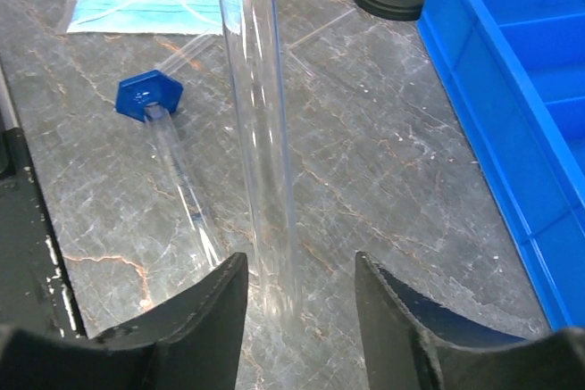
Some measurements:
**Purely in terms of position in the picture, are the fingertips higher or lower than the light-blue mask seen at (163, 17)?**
The fingertips are lower in the picture.

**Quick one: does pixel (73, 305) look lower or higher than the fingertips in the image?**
In the image, pixel (73, 305) appears lower than the fingertips.

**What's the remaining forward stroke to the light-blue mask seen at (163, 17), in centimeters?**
That'd be 33.2 cm.

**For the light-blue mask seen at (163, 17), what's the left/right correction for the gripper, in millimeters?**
About 146 mm to the left.

